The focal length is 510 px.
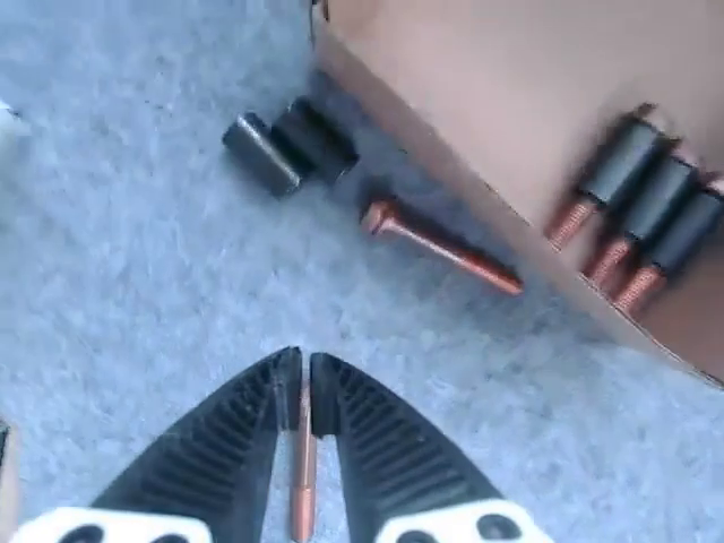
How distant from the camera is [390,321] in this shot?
219 millimetres

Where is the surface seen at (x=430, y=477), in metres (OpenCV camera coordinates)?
(0.013, 0.036, 0.086)

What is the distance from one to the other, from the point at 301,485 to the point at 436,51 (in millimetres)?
188

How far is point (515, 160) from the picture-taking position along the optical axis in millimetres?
214

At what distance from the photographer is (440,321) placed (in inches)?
8.65

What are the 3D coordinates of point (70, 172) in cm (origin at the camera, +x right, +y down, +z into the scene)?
(-11.4, -3.6, 20.8)

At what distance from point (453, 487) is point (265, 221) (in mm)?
149

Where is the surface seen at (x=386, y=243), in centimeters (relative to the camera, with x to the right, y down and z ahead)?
(1.4, -0.8, 21.5)

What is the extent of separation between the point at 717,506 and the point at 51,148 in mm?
330

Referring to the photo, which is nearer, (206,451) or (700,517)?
(206,451)

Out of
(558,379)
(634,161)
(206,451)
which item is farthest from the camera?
(558,379)

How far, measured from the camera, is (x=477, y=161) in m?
0.214

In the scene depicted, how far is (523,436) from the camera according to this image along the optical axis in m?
0.227

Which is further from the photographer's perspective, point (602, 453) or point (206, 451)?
point (602, 453)

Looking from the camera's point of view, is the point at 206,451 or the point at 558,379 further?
the point at 558,379

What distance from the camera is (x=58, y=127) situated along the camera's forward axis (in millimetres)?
206

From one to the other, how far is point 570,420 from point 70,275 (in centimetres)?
22.1

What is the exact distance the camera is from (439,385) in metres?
0.223

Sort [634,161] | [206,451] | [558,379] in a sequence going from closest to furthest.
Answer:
[206,451] < [634,161] < [558,379]

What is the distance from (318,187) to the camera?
0.212 metres

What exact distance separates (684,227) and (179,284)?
204mm

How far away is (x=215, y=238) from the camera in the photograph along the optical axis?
0.697 ft

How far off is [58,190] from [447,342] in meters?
0.172
